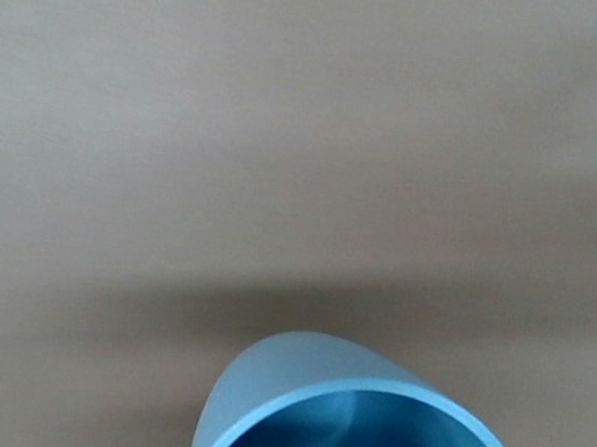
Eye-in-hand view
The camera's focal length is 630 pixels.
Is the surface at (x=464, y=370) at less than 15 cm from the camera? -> Nope.
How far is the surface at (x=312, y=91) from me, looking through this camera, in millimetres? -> Looks like 322 mm.
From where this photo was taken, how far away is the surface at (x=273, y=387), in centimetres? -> Looks like 14.7 cm.
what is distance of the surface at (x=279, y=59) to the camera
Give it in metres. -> About 0.316 m.
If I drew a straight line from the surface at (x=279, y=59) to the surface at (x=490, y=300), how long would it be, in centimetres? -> Roughly 16.5 cm.
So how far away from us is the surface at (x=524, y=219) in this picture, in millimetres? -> Its depth is about 335 mm.
